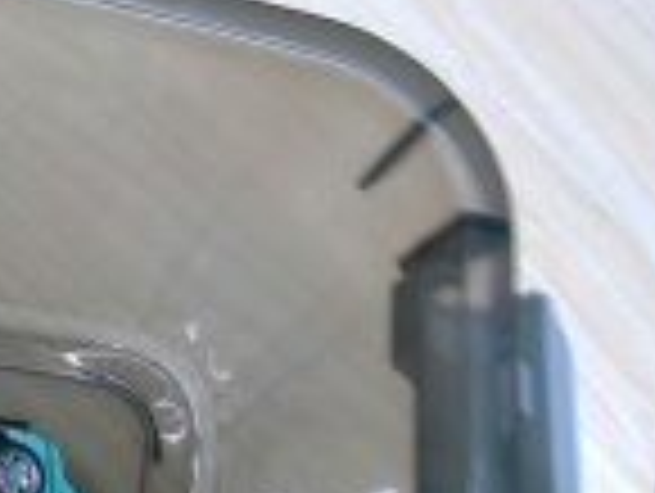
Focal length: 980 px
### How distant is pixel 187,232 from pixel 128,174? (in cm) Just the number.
2.6

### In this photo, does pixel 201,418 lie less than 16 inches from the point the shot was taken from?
yep

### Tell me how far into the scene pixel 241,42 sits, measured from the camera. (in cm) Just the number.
17.3

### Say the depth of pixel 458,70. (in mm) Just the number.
365

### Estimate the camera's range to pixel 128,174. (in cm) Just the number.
20.8

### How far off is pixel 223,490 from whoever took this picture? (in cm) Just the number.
26.9

